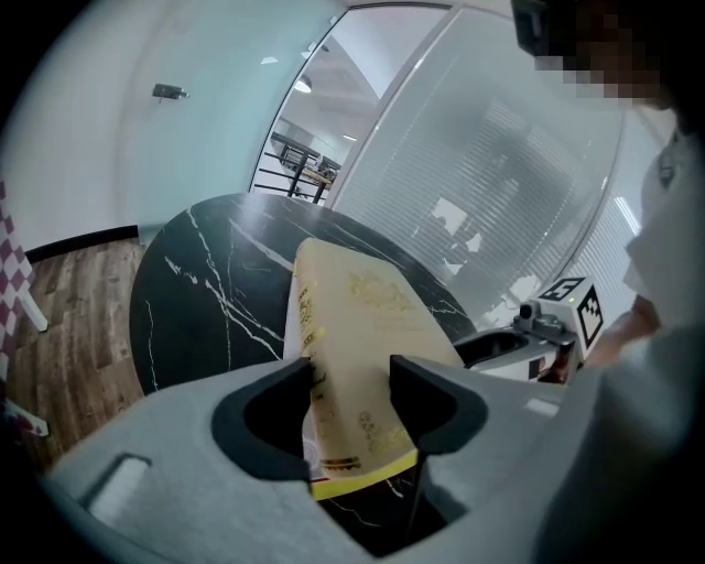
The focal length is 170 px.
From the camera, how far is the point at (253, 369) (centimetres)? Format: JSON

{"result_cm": 6.2}

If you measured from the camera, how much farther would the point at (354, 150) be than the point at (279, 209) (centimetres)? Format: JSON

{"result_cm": 31.8}

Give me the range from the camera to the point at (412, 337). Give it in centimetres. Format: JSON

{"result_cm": 13.3}

